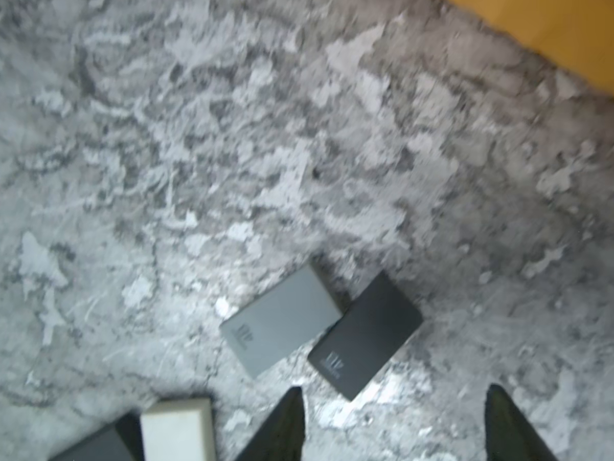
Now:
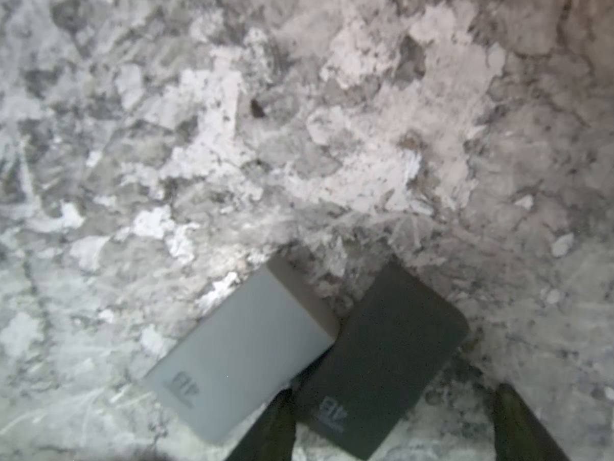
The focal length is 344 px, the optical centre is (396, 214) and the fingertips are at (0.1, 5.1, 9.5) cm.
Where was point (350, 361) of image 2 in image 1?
[350, 332]
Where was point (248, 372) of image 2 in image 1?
[286, 331]
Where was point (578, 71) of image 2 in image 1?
[498, 178]
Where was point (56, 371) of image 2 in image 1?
[153, 320]
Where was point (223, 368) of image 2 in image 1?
[270, 326]
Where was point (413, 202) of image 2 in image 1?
[399, 239]
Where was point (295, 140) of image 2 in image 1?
[335, 194]
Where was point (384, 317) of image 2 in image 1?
[374, 309]
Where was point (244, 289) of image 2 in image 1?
[291, 280]
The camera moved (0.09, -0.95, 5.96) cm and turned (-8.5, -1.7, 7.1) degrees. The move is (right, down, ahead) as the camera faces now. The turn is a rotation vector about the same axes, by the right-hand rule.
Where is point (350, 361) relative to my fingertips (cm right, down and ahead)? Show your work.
Same point in image 1: (350, 332)
Lens distortion: small
With the camera's turn undone = (350, 332) rotated by (8.5, 1.7, -7.1) degrees = (373, 281)
Disparity in y = 281 - 361 = -80 px
Pixels from centre = 281 - 214 = 67 px
Depth = (focal length * move down - pixels from centre * move ahead) / disparity = (344 * (-0.95) - 67 * 5.96) / (-80) = (-326.8 - 399.32) / (-80) = -726.12 / (-80) = 9.1 cm
Right of the camera ≈ -1.2 cm
Down from the camera ≈ 3.6 cm
From the fingertips = (right, down, depth) - fingertips = (-1.2, 3.6, 9.1) - (0.1, 5.1, 9.5) = (-1.3, -1.5, -0.4) cm
Between the fingers? maybe
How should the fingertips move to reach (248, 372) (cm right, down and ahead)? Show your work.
Same point in image 1: (286, 331)
Lens distortion: small
With the camera's turn undone = (286, 331) rotated by (8.5, 1.7, -7.1) degrees = (313, 287)
Disparity in y = 287 - 372 = -85 px
Pixels from centre = 287 - 214 = 73 px
Depth = (focal length * move down - pixels from centre * move ahead) / disparity = (344 * (-0.95) - 73 * 5.96) / (-85) = (-326.8 - 435.08) / (-85) = -761.88 / (-85) = 9.0 cm
Right of the camera ≈ -3.9 cm
Down from the camera ≈ 3.8 cm
From the fingertips = (right, down, depth) - fingertips = (-3.9, 3.8, 9.0) - (0.1, 5.1, 9.5) = (-4.0, -1.3, -0.5) cm
Between the fingers? maybe
